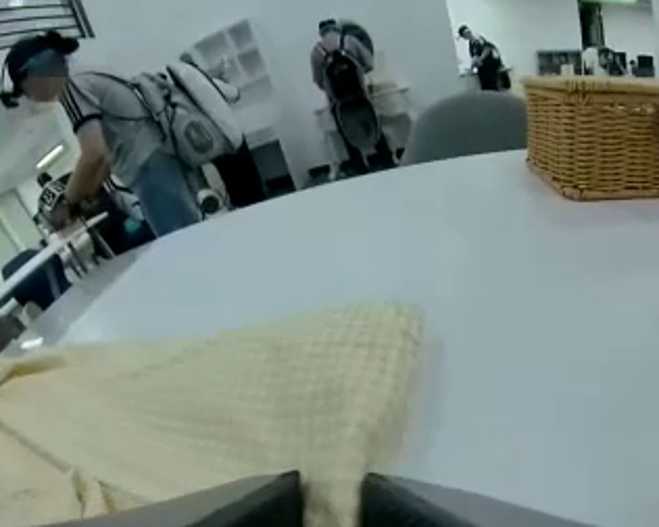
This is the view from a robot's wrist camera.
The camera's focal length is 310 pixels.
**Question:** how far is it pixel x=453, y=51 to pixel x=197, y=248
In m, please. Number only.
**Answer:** 3.623

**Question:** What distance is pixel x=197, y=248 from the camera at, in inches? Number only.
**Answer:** 16.3

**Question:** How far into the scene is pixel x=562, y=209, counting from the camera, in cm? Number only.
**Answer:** 23.8

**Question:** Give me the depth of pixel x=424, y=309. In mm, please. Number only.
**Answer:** 184

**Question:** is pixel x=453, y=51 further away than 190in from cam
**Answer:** No.

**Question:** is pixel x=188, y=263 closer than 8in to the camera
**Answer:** No.

